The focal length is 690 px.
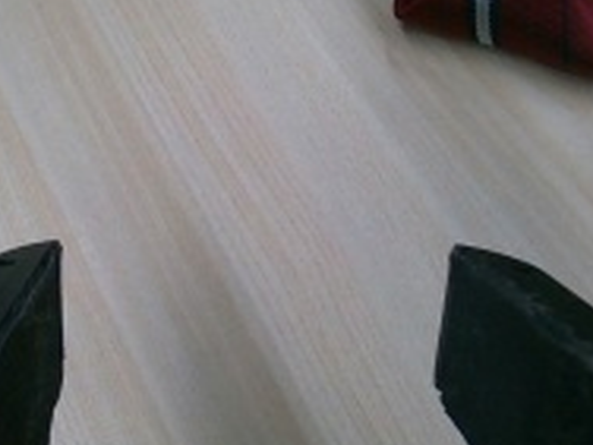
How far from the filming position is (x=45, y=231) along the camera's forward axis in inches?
6.57

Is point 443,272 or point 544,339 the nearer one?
point 544,339

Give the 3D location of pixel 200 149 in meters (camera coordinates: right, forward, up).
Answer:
(-0.025, 0.177, 0.019)

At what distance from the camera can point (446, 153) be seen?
0.18m

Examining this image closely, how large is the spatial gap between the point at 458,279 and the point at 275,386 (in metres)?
0.07

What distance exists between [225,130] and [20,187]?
5.5 cm

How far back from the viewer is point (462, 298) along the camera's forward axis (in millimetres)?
99

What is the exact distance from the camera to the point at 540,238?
0.585 ft

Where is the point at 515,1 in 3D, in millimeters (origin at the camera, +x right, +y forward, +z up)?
(51, 175, 53)

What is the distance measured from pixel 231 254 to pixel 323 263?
2.2 cm

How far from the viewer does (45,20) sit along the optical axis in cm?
18.5

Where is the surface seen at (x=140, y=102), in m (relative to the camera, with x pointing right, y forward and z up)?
(-0.042, 0.180, 0.032)

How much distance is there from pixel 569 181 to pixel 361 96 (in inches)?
2.18

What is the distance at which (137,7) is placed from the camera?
188 mm

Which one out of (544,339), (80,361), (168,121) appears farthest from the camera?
(168,121)

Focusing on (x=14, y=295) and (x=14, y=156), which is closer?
(x=14, y=295)

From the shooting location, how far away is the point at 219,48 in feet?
0.61

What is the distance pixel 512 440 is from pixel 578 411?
0.047ft

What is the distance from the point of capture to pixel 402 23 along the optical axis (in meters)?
0.19

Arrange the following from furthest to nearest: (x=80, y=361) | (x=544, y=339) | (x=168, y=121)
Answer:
(x=168, y=121), (x=80, y=361), (x=544, y=339)

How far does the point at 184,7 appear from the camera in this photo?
0.19m

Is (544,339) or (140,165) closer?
(544,339)

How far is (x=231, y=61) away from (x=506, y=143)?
0.07 m
